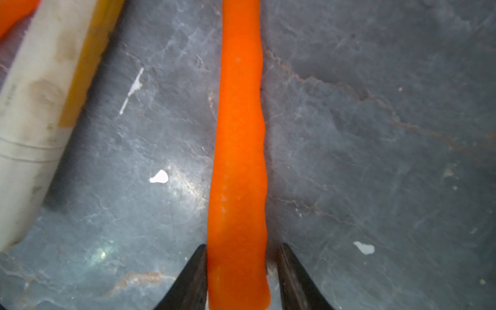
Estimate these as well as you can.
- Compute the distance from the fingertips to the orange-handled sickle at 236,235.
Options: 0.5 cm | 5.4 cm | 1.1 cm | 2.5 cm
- 2.5 cm
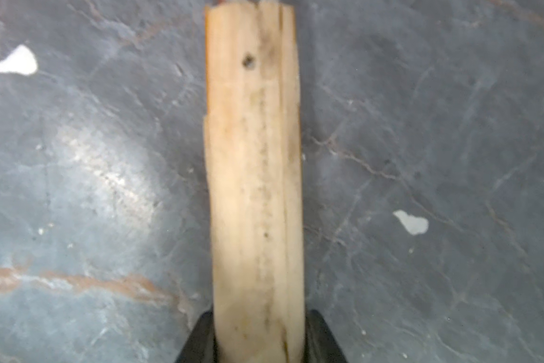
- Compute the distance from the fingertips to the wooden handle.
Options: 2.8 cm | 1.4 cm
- 2.8 cm
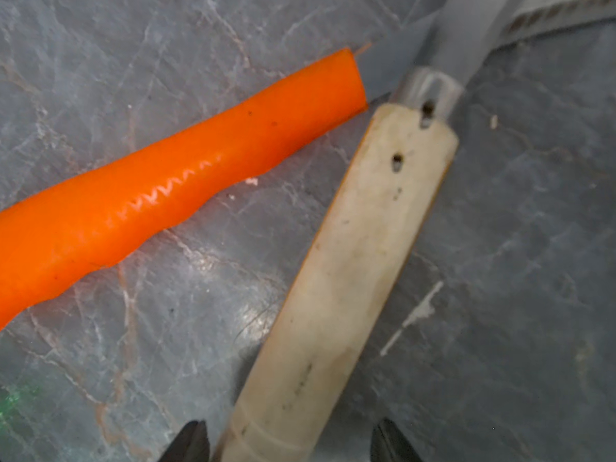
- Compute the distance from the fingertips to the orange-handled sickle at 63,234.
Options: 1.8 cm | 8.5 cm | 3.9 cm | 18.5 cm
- 8.5 cm
